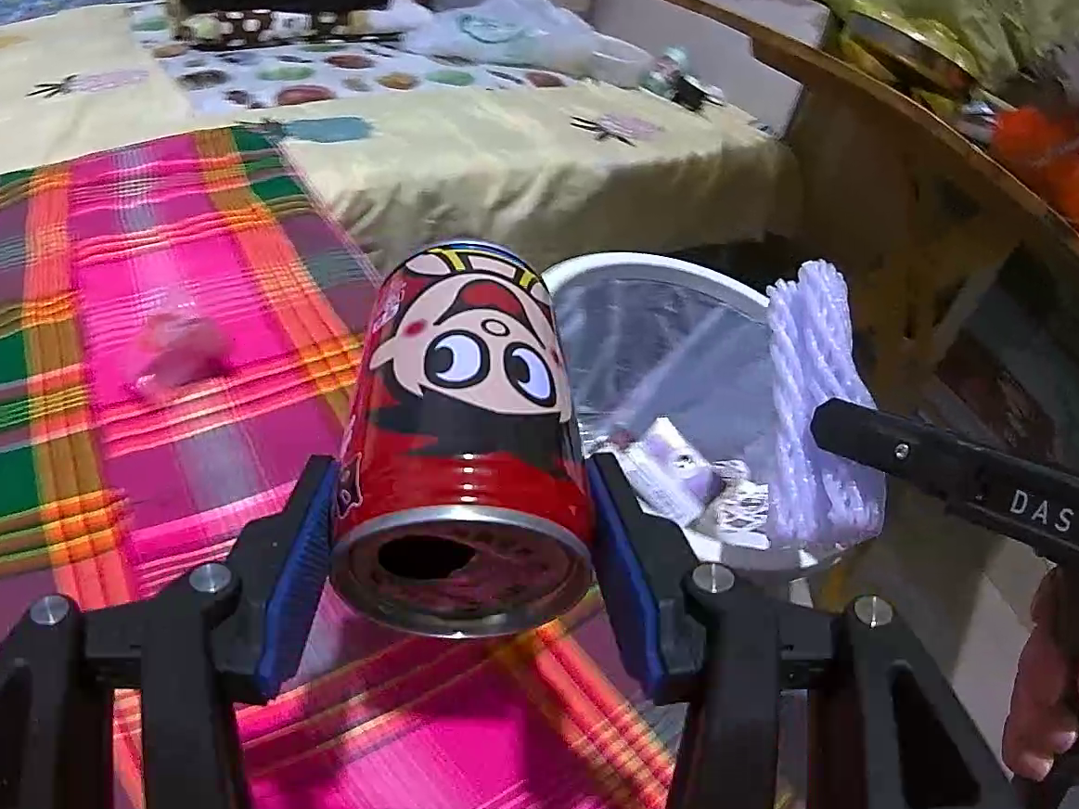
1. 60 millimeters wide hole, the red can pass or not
yep
